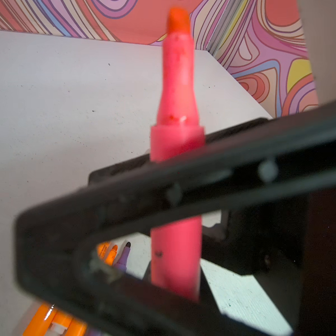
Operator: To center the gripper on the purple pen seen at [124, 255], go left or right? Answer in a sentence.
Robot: Relative to my fingers, the purple pen seen at [124, 255] is on my left.
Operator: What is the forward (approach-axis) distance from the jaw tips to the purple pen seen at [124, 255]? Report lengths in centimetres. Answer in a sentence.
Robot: Depth-wise, along the approach, the purple pen seen at [124, 255] lies in front of the fingers by 9.0 centimetres.
